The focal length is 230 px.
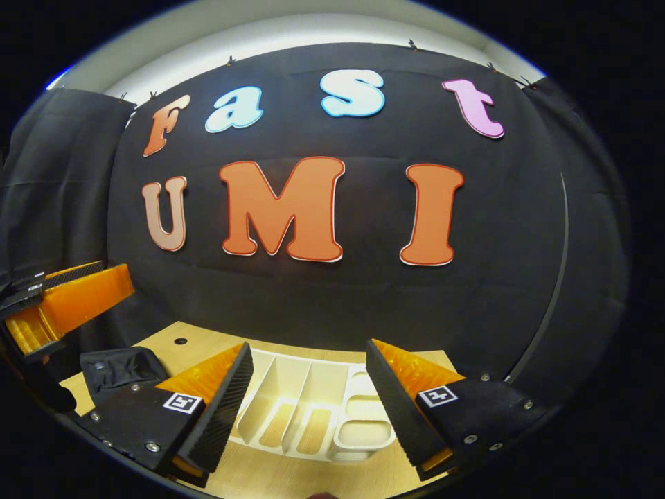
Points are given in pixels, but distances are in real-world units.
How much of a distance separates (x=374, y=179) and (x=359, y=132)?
149 mm

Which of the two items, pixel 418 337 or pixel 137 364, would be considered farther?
pixel 418 337

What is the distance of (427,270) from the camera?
55.1 centimetres

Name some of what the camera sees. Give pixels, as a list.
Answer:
- black schoolbag (121,367)

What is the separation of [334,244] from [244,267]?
283mm

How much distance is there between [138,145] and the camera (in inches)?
22.89

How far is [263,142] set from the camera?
0.534m

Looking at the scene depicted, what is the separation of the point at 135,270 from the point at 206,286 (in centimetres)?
46.3

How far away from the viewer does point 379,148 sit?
497 millimetres

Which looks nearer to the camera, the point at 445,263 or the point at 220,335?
the point at 445,263

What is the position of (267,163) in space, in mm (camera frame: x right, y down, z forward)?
(-167, -268, 543)

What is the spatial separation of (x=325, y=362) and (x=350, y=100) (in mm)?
726

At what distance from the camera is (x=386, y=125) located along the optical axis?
0.482 meters

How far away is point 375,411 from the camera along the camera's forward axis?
0.874 ft

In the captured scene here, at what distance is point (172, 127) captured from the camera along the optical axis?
55.9 cm

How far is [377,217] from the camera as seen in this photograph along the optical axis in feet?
1.759

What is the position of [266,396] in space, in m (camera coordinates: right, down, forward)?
(-0.133, 0.374, 0.377)

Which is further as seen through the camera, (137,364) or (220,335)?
(220,335)
